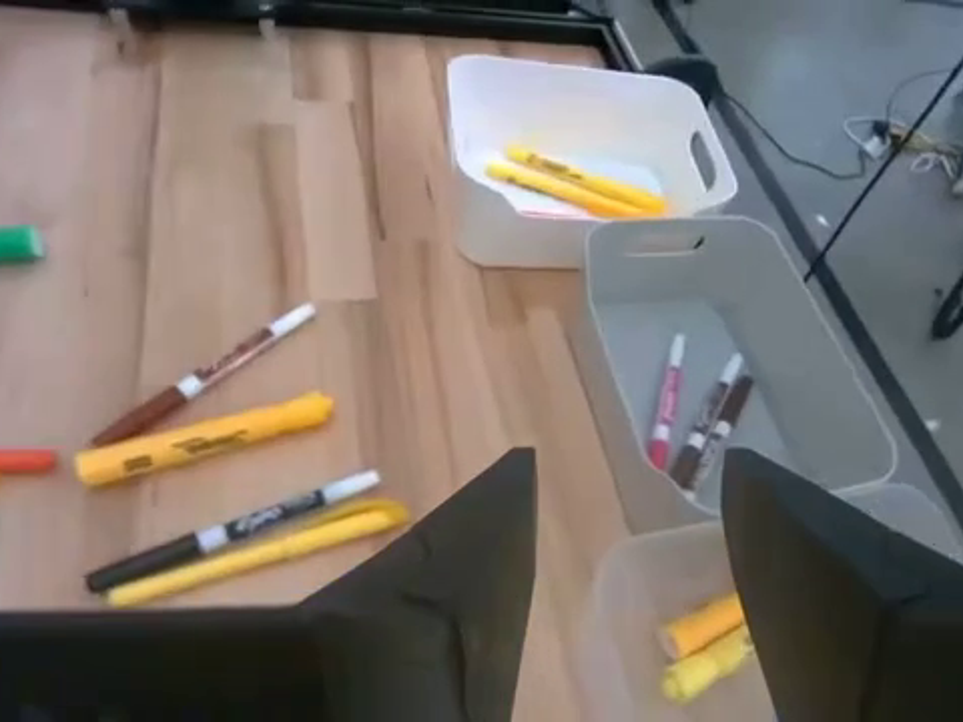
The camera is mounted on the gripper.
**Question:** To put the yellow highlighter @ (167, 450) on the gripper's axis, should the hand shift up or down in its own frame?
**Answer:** Down.

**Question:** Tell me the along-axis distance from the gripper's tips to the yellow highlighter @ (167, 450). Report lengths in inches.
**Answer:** ~7.7 inches.

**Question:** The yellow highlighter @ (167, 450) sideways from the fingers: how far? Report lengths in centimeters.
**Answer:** Left 21.7 centimeters.

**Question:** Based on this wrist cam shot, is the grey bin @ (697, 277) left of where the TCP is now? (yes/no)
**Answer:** No.

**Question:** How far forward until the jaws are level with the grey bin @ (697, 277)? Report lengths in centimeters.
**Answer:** ~36.9 centimeters.

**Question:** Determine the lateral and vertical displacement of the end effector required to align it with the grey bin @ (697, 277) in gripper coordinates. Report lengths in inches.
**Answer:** Right 3.1 inches, down 2.0 inches.

